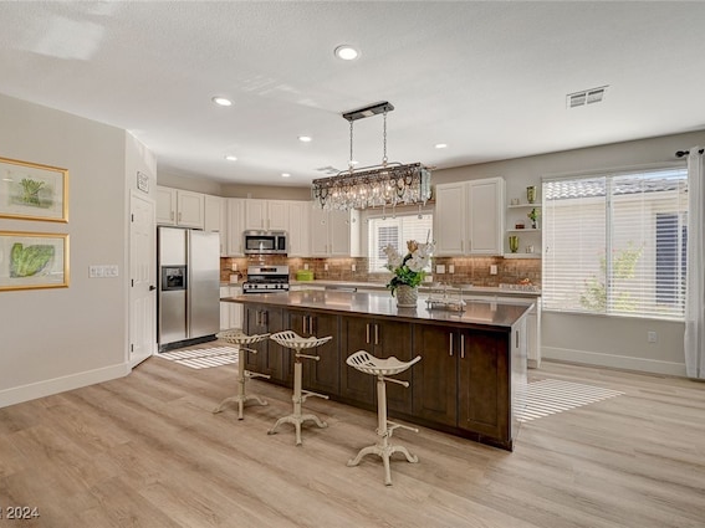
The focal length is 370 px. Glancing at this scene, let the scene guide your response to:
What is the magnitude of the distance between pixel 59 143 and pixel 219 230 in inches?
118

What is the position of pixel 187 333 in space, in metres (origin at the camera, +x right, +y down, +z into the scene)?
(-2.51, 1.06, 5.72)

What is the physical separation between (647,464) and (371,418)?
1.91 m

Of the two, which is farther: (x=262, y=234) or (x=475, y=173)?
(x=262, y=234)

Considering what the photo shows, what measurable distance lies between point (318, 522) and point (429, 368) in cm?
132

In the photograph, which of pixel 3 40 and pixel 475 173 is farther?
pixel 475 173

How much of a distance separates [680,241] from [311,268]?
5.74 m

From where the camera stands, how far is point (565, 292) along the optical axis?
4799 millimetres

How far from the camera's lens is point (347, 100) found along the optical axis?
3.30m

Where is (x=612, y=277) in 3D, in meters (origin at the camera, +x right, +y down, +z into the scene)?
(3.25, 0.17, 4.48)

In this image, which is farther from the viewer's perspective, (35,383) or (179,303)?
(179,303)

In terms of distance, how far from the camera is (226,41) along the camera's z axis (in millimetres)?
2459

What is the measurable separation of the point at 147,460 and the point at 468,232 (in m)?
4.51

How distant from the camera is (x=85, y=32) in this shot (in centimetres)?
241

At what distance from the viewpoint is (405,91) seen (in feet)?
10.2

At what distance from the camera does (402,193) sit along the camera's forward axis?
3.42m

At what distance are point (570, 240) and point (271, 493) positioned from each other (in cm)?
456

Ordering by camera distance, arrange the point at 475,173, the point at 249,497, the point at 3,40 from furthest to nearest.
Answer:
1. the point at 475,173
2. the point at 3,40
3. the point at 249,497

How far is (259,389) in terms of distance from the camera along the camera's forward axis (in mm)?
3870

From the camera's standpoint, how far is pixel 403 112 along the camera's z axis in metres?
3.56

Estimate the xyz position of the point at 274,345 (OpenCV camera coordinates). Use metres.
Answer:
(-0.82, 0.87, 3.94)

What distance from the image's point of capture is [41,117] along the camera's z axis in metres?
3.60

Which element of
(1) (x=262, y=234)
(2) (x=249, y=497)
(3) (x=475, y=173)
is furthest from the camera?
(1) (x=262, y=234)
